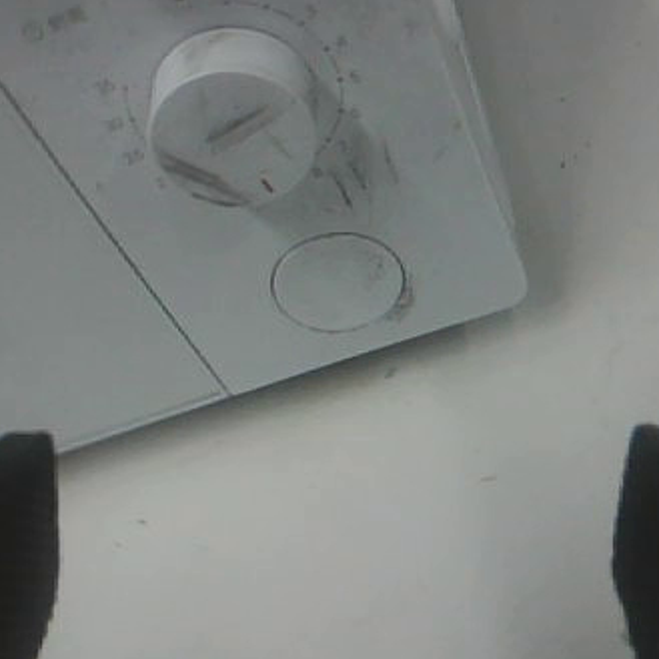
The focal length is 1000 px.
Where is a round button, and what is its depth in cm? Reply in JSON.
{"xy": [339, 281], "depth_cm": 26.4}
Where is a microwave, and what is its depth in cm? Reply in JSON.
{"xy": [93, 141], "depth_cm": 23.3}
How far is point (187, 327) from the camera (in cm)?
27.4
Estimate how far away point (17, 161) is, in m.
0.24
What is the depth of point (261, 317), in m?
0.27
